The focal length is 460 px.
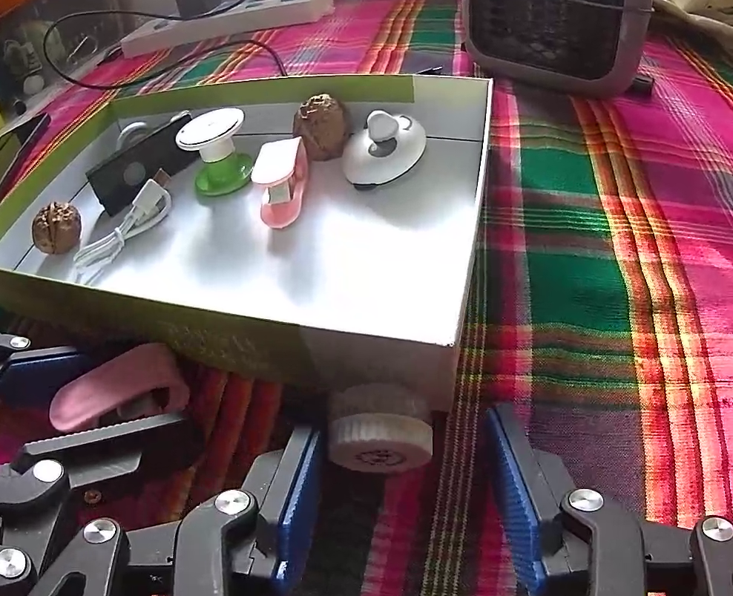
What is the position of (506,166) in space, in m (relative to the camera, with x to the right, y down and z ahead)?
(0.065, -0.062, 0.201)

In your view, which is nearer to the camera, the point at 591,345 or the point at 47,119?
the point at 591,345

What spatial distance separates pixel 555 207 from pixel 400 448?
12.6 centimetres

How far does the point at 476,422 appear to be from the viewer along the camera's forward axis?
12.5cm

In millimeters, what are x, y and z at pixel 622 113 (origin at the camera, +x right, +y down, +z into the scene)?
(152, -112, 228)

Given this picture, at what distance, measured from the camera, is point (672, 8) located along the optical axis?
0.308m

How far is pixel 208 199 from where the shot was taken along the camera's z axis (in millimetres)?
208

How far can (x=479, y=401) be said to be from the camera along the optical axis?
0.129m

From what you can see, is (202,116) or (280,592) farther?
(202,116)

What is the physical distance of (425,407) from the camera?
116mm

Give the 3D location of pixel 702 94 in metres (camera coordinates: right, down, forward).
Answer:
(0.249, -0.155, 0.248)

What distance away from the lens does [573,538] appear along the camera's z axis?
2.71 inches

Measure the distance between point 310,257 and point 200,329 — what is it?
61 mm

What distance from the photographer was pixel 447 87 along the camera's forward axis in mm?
193

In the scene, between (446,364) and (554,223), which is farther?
(554,223)

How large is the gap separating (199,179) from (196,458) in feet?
0.471

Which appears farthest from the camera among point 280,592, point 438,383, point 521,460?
point 438,383

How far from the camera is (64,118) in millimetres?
346

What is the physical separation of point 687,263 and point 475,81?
0.401 ft

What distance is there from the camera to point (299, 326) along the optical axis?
0.108m

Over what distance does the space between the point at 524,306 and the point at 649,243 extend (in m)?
0.067

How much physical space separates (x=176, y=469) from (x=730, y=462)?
16.6cm

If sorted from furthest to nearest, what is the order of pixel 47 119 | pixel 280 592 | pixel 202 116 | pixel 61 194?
pixel 47 119 → pixel 61 194 → pixel 202 116 → pixel 280 592
